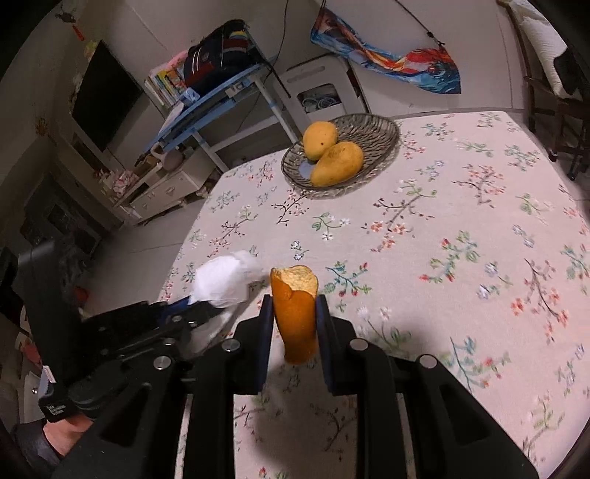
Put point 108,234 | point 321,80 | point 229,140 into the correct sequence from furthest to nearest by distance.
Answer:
point 108,234, point 229,140, point 321,80

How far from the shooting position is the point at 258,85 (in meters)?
0.889

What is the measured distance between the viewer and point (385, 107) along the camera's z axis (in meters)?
0.843

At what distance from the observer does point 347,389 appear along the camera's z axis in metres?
0.062

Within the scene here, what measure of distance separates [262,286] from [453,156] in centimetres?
23.1

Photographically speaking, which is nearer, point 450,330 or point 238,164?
point 450,330

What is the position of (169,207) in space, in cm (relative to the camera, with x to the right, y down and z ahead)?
(-107.6, -34.2, 169.8)

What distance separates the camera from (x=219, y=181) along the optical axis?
386mm

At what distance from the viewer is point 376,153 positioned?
21.3cm

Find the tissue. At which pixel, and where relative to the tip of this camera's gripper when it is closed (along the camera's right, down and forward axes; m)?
[225, 280], offset (-0.053, -0.012, 0.034)

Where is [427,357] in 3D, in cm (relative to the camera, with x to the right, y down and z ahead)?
(4.6, 3.8, 6.3)

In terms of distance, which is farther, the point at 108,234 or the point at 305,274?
the point at 108,234

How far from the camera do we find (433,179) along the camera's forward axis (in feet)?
0.574

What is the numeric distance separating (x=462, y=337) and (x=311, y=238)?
151 millimetres

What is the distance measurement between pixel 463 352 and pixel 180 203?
188.2 cm

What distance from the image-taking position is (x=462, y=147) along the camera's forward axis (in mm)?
175

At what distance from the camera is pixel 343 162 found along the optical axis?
21.0 centimetres

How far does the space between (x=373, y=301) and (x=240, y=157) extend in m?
1.607
